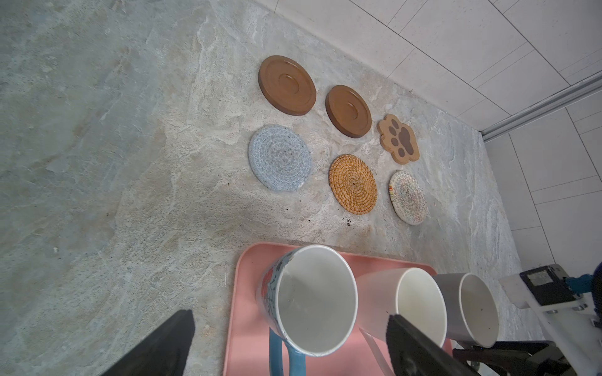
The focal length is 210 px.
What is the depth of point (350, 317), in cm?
19.0
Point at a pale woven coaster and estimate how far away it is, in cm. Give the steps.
Position in the image: (350, 174)
Opposite edges: (339, 156), (367, 212)
Apparent size = √((367 − 339)² + (212 − 156)²) = 63 px
Real size ≈ 10.7 cm
Distance = focal length × real size ÷ apparent size = 210 × 10.7 ÷ 63 = 35.7 cm
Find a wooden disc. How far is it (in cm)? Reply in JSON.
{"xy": [287, 86], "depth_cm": 37.8}
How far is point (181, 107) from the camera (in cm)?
28.9
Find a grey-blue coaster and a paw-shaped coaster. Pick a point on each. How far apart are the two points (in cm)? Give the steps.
Grey-blue coaster: at (279, 152), depth ≈ 33.1 cm
Paw-shaped coaster: at (398, 137), depth ≈ 48.5 cm
Offset in the image plane ≈ 27.3 cm
Depth offset = 48.5 − 33.1 = 15.4 cm
Straight-line distance = √(offset in the image plane² + depth offset²) = √(27.3² + 15.4²) = 31.3 cm
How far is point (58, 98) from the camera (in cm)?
23.2
